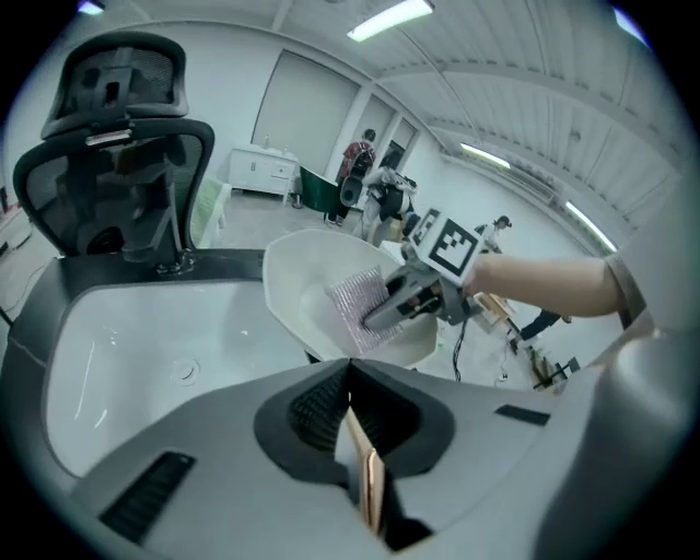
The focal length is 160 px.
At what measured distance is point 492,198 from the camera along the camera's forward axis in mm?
3062

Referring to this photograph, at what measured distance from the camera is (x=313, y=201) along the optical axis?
2849 mm

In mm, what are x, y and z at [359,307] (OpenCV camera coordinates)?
(16, 45, 240)

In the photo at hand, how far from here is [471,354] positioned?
5.330ft

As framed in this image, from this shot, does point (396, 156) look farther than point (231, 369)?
Yes

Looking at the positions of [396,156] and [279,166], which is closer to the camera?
[279,166]

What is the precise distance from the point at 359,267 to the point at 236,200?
2.771 meters

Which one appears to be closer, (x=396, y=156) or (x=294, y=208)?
(x=294, y=208)

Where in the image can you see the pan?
(312, 279)

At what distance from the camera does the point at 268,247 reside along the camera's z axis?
0.757 feet

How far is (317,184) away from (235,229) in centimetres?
162.3

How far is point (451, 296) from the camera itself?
0.602 ft

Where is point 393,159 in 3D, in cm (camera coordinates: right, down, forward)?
(111.7, -296.4, 350.7)

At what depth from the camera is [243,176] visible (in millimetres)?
2092

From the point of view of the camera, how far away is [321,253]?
352 millimetres

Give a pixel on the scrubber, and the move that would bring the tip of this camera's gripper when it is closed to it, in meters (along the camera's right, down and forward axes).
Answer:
(361, 306), offset (0.011, -0.010, 0.131)

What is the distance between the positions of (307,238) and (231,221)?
6.704 feet

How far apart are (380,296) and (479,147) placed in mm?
4406

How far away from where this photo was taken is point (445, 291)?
18.2cm
